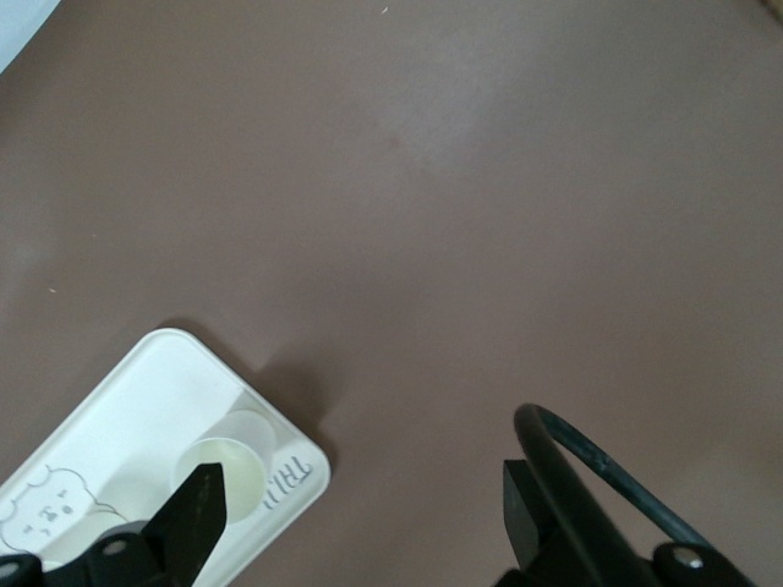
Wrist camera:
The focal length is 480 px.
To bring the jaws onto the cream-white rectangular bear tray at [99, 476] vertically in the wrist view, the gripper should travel 14.8 cm down.
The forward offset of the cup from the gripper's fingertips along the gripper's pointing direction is 20.3 cm.
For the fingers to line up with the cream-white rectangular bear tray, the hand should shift 27.2 cm to the left.
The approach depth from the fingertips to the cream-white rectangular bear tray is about 27.7 cm.
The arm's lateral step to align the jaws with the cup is 10.9 cm to the left.
